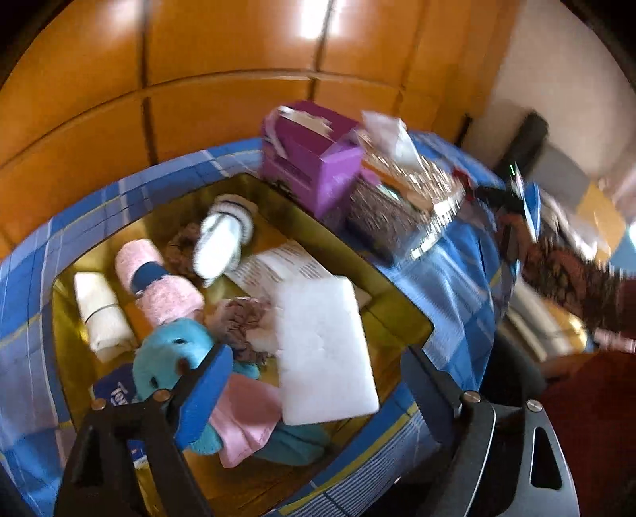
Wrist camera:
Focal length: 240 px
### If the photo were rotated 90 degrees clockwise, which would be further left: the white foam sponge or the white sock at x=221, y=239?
the white foam sponge

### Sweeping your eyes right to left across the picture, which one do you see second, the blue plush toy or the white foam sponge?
the blue plush toy

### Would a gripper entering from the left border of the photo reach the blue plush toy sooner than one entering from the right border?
yes

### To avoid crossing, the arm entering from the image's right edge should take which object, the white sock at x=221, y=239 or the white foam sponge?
the white foam sponge

